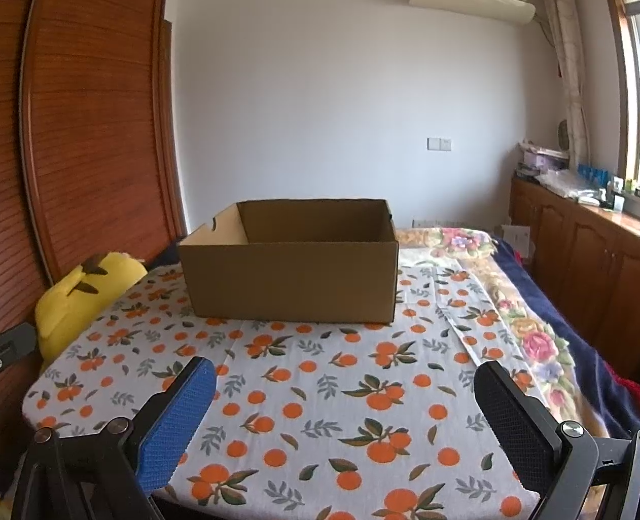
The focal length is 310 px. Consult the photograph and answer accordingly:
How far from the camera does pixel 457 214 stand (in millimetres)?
2129

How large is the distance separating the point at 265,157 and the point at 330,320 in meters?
1.935

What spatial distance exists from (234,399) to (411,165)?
203.7cm

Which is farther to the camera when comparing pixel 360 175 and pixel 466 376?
pixel 360 175

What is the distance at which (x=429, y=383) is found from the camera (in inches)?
12.28

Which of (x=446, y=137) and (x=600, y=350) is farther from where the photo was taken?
(x=446, y=137)

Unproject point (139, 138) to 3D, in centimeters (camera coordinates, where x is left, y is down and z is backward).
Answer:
(73.2, -49.0, -103.9)

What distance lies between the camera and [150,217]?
116.5 cm

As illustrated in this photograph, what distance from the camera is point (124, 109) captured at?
0.913 meters

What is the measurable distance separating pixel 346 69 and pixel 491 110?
1048 millimetres

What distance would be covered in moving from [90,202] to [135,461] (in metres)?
1.067

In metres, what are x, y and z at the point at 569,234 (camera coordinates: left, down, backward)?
(-1.326, -0.149, -1.281)

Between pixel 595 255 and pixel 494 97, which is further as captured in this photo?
pixel 494 97

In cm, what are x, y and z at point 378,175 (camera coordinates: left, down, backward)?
(-39.8, -59.1, -210.0)

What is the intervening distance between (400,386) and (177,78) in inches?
99.55

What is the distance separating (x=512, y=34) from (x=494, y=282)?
194.4cm

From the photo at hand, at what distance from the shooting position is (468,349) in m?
0.353

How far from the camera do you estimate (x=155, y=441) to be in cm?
6.5

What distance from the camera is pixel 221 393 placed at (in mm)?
317

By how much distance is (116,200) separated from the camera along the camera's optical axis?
0.948 metres

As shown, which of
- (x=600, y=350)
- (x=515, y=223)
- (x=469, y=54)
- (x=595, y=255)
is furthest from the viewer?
(x=515, y=223)

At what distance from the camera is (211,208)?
92.27 inches

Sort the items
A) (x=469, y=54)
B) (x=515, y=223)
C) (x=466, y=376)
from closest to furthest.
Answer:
(x=466, y=376), (x=469, y=54), (x=515, y=223)
